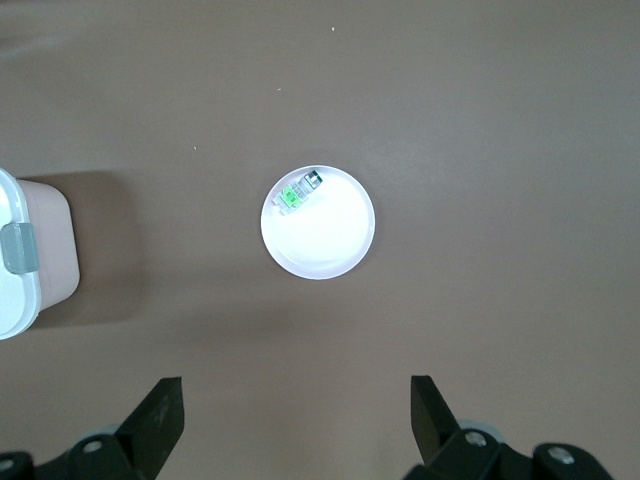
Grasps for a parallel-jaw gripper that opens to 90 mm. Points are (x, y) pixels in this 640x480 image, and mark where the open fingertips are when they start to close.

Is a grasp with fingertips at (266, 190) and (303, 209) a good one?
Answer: Yes

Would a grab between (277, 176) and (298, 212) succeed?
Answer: Yes

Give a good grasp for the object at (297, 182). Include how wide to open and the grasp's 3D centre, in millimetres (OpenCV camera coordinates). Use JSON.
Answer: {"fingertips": [[273, 178], [304, 210]], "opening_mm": 73, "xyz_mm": [-55, -78, 636]}

